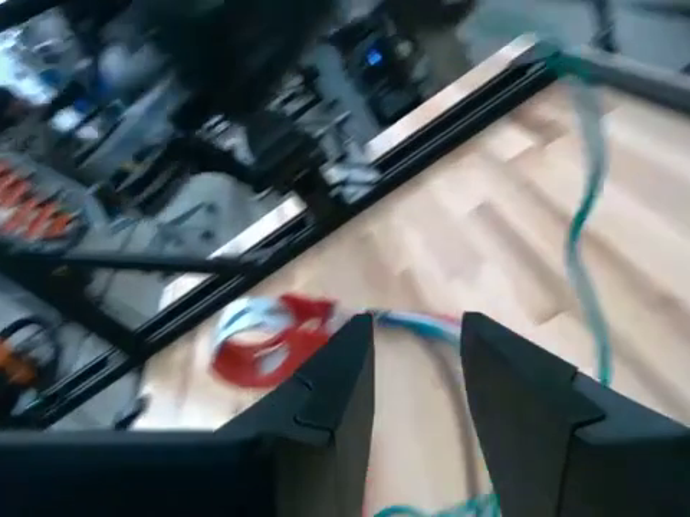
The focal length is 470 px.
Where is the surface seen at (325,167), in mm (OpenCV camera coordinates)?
(-25, -124, 635)

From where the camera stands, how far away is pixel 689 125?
1.365ft

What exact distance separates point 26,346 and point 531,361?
147.12 inches

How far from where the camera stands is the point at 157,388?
2.153 ft

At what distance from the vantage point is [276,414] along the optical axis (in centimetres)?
6.2

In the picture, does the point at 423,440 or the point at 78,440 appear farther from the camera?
the point at 423,440

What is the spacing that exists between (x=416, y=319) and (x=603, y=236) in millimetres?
181

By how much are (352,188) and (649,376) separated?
0.449 meters

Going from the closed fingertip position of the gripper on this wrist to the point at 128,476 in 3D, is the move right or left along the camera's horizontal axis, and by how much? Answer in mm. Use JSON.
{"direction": "left", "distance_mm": 33}

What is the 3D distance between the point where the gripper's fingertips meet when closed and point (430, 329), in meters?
0.328

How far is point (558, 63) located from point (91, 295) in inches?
27.96

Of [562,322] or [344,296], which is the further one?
[344,296]

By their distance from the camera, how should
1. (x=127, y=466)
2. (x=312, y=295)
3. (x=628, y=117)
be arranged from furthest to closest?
(x=312, y=295) > (x=628, y=117) > (x=127, y=466)

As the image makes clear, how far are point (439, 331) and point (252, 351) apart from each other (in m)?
0.199

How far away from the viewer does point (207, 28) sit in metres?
0.182

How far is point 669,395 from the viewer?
11.07 inches

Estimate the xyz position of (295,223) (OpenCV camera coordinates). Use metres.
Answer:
(-0.074, -0.053, 0.710)

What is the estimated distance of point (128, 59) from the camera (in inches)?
7.46

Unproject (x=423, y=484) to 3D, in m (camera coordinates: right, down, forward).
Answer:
(0.058, 0.166, 0.339)

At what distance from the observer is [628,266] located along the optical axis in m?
0.358

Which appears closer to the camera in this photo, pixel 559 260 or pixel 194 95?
pixel 194 95

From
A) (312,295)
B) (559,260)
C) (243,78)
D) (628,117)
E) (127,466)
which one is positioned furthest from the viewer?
(312,295)

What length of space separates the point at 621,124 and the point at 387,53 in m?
2.325

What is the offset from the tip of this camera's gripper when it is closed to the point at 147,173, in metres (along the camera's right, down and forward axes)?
(-0.103, -0.055, 0.100)

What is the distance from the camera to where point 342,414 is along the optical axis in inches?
2.52

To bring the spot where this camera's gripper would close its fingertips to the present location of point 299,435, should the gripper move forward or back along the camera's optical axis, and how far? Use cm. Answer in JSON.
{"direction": "back", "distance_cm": 5.1}

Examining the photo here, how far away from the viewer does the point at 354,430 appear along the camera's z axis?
7.9 centimetres
